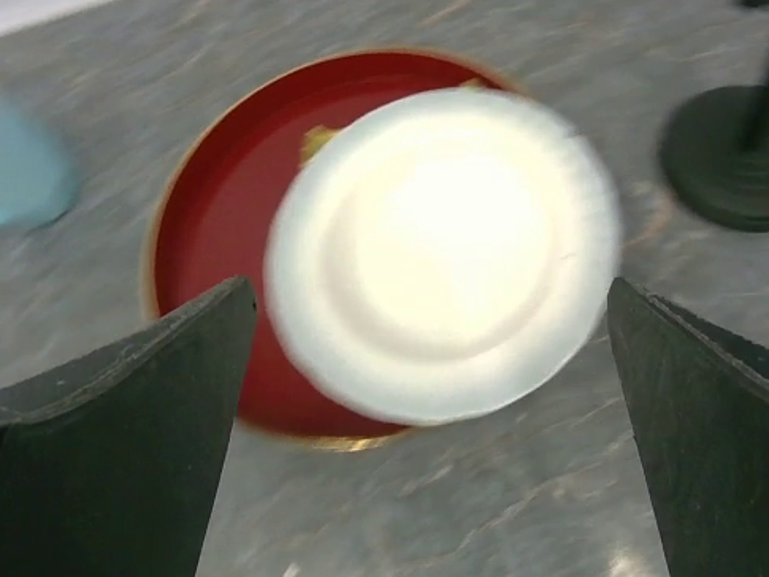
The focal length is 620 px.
Operator: What direction, left or right, puts the gripper in line with the red plate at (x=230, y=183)?
Robot: left
Operator: Do I correct left or right to get aligned with the taller black round-base pole stand at (x=746, y=156)?
Robot: right
Operator: What is the current distance between the fingertips and the light blue mug (centimetres)? Number only.
Robot: 41.6
Operator: Along the gripper's forward direction, how far do the fingertips have left to the red plate (centimetres)? Number only.
Robot: 24.8
Operator: If the end effector travels 10 centimeters straight along where it's pointed, does it stop short of the taller black round-base pole stand at (x=746, y=156)? Answer yes or no.
Robot: yes
